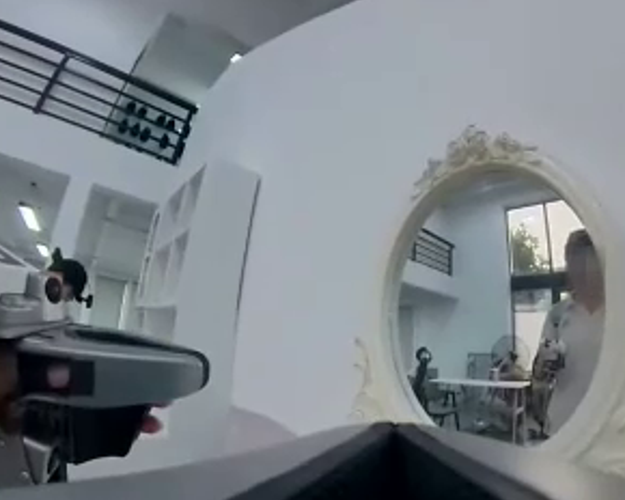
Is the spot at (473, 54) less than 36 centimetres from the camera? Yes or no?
No
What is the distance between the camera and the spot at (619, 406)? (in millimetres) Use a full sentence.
The z-distance from the camera to the spot at (619, 406) is 294 millimetres.
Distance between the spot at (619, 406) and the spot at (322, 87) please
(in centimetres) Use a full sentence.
The 3D distance between the spot at (619, 406) and the spot at (322, 87) comes to 133.7 centimetres.
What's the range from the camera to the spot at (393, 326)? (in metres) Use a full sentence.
The distance from the camera to the spot at (393, 326) is 0.692 metres.
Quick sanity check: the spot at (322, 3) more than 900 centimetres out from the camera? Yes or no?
No
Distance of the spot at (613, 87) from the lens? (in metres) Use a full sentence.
The range from the camera to the spot at (613, 87) is 0.400 metres.
